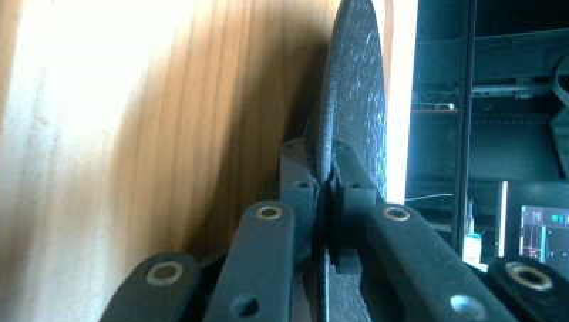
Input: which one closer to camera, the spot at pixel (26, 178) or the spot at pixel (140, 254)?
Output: the spot at pixel (26, 178)
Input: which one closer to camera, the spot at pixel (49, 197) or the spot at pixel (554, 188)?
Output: the spot at pixel (49, 197)
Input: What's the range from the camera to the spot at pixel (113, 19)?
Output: about 7.9 cm
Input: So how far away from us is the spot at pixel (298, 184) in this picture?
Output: about 8.3 cm
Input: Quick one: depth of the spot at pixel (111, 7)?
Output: about 7.8 cm
